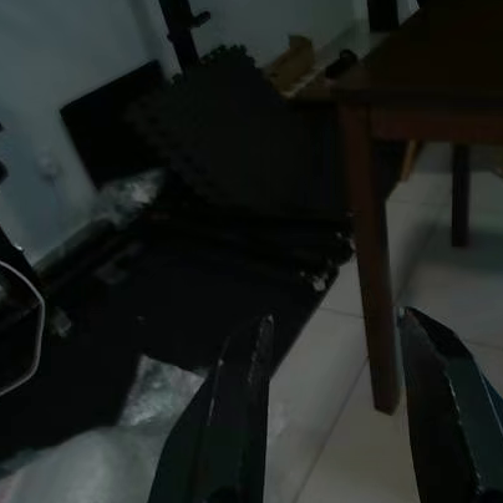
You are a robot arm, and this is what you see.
**Question:** How wide does the hand have to open to take the table leg located at (355, 120)? In inches, please. Just the number.
**Answer:** 1.9

**Question:** Let me know the depth of the table leg located at (355, 120). In inches, please. Just the number.
**Answer:** 27.5

